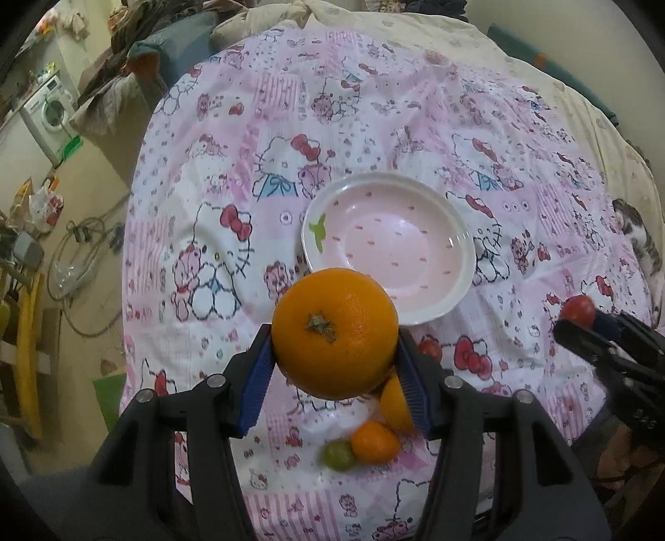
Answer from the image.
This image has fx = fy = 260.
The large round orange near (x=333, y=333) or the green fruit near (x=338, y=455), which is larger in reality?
the large round orange
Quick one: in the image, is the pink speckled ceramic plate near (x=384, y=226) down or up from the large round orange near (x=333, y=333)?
up
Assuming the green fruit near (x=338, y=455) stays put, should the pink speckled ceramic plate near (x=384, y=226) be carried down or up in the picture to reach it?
down
